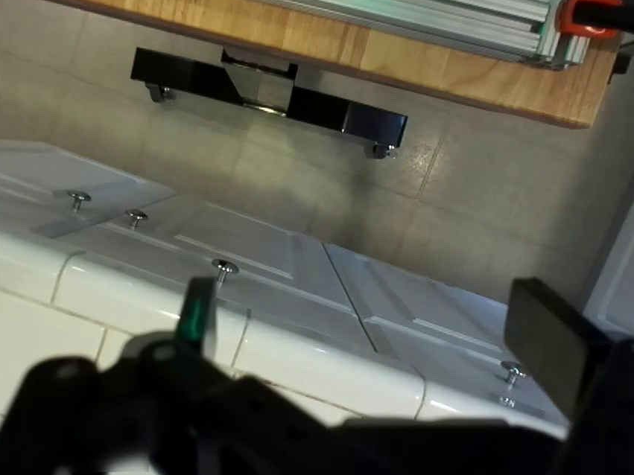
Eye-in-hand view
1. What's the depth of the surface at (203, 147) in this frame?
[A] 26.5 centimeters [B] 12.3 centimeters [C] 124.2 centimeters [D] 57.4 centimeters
[C] 124.2 centimeters
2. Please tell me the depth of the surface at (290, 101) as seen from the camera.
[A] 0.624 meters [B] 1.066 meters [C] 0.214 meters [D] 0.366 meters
[B] 1.066 meters
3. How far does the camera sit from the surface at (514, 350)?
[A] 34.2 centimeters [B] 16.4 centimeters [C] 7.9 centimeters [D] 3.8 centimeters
[B] 16.4 centimeters
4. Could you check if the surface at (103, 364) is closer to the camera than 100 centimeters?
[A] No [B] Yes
[B] Yes
